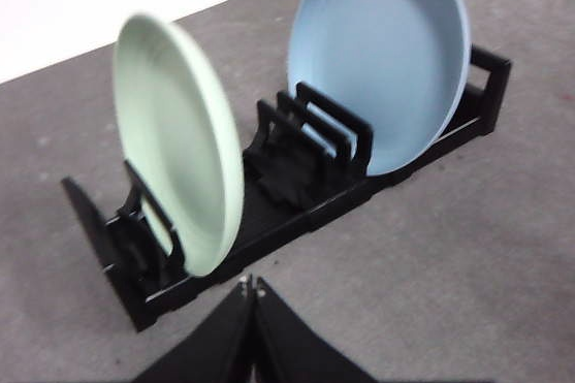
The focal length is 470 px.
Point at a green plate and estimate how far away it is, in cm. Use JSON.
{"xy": [177, 125], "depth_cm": 38.7}
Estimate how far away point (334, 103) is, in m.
0.42
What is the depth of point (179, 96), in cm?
36.7
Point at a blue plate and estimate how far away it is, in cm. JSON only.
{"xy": [381, 33], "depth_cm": 43.0}
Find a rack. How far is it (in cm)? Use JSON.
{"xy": [300, 185], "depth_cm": 42.9}
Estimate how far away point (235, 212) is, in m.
0.31
